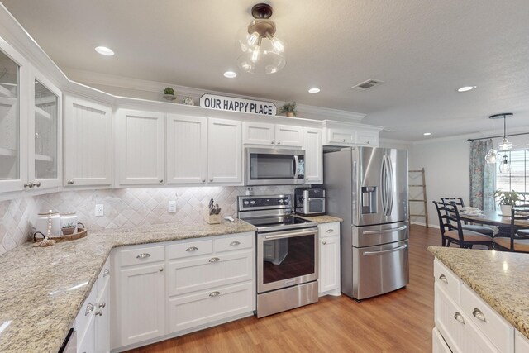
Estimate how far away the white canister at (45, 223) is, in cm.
195.7
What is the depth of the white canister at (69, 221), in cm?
207.0
